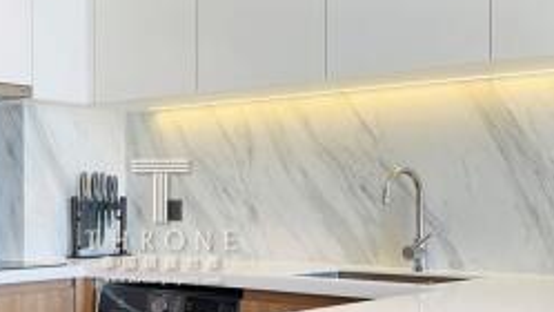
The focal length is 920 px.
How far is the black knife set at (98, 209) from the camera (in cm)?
370.2
